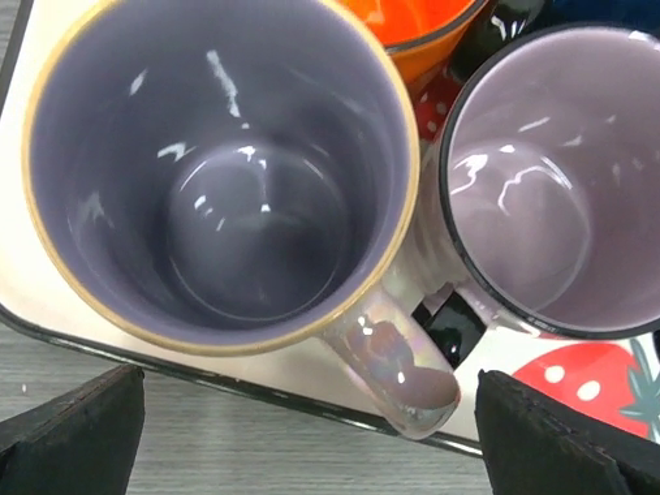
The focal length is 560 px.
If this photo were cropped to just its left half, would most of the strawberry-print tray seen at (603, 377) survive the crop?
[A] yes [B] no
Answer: B
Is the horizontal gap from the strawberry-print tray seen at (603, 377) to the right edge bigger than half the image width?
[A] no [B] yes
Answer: A
